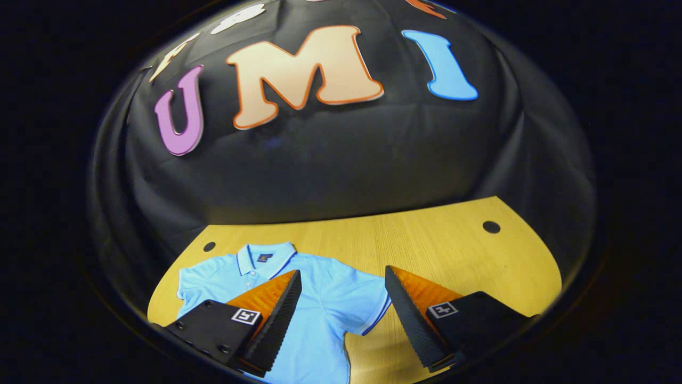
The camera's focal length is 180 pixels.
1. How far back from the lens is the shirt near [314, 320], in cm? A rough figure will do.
Maybe 20 cm.
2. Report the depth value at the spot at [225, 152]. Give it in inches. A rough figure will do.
Roughly 15 in.
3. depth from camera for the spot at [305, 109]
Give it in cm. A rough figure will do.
About 34 cm.
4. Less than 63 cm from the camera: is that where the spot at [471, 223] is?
Yes.
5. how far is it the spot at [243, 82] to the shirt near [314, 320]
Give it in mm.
Estimated: 585 mm.
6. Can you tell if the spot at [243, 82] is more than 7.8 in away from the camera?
Yes.
